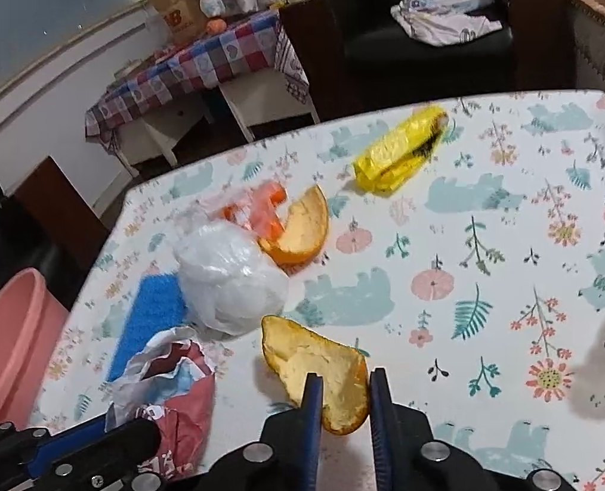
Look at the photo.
Q1. Tell me the distance from the viewpoint to the spot at pixel <477, 21>. Measure in cm.
A1. Approximately 88.2 centimeters

Q2. nearer the camera? the spot at pixel <398, 201> or the spot at pixel <483, 426>
A2. The spot at pixel <483, 426>

Q3. Camera distance of the spot at pixel <465, 82>? Measure in cm.
A3. Approximately 99.2 centimeters

Q4. Let me check the distance from the spot at pixel <398, 201> to the spot at pixel <312, 150>. Measure in cm.
A4. Approximately 11.4 centimeters

Q5. Estimate the real-world distance between the spot at pixel <477, 21> and the spot at pixel <417, 252>. Measure in cm.
A5. Approximately 107.3 centimeters

Q6. Tell me the distance from the camera to the spot at pixel <113, 469>. Measure in cm.
A6. Approximately 10.5 centimeters

Q7. Find the depth of the spot at pixel <312, 150>. Measure in cm.
A7. Approximately 32.5 centimeters

Q8. Can you tell how far the spot at pixel <417, 252> is from the camera? Measure in cm.
A8. Approximately 20.6 centimeters

